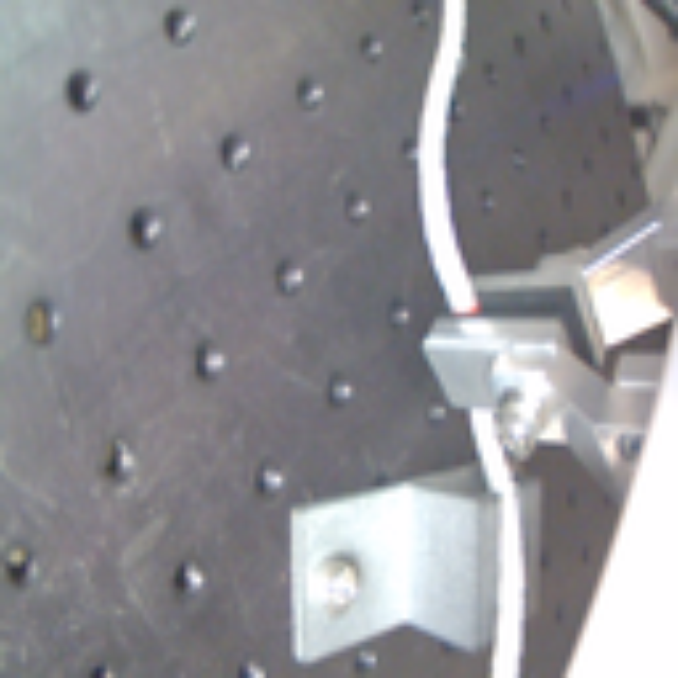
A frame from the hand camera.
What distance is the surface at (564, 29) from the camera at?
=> 20.9 centimeters.
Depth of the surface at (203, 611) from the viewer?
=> 11.3 centimeters.
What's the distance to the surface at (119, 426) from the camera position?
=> 10.3 centimeters.
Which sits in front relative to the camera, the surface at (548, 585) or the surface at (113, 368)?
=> The surface at (113, 368).
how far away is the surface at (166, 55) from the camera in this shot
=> 10.9 centimeters.
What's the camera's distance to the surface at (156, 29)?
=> 10.7 centimeters.
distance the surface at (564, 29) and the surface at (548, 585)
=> 16.7 centimeters.
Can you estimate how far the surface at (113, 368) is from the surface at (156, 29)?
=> 5.3 centimeters.
